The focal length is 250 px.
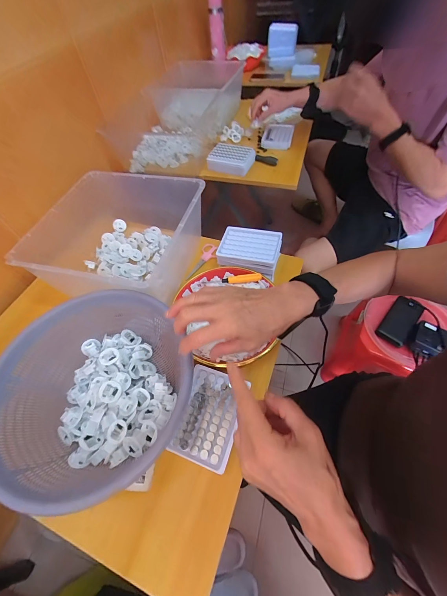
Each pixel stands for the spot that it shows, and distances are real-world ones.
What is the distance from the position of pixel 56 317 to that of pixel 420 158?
0.888 m

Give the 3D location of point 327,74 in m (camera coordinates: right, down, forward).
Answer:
(0.636, -1.367, 1.556)

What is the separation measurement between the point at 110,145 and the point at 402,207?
0.901 meters

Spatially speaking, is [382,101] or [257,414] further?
[382,101]

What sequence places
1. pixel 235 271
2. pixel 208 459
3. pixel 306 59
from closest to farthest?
pixel 208 459 → pixel 235 271 → pixel 306 59

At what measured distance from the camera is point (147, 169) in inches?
32.90

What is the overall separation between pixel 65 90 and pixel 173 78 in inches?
22.23

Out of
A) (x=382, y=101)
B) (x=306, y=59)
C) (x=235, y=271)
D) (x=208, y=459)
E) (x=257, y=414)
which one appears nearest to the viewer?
(x=257, y=414)

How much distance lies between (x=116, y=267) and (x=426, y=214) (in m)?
0.905

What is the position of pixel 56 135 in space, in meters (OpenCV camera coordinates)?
(-0.460, -0.449, 0.700)

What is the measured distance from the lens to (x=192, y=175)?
0.817m

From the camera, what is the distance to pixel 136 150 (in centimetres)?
85.2

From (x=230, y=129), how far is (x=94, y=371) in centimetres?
89.6

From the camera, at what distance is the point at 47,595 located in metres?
0.662

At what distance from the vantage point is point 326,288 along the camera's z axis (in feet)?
1.026

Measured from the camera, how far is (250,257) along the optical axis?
54.2cm

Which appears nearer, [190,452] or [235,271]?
[190,452]

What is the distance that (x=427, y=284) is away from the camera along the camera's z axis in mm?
311

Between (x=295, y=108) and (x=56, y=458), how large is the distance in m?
1.107

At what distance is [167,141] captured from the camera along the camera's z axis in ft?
2.784

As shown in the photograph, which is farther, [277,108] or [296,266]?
[277,108]

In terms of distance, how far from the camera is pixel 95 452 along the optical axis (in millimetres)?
367

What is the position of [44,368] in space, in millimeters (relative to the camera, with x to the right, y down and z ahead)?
(-301, 118, 426)
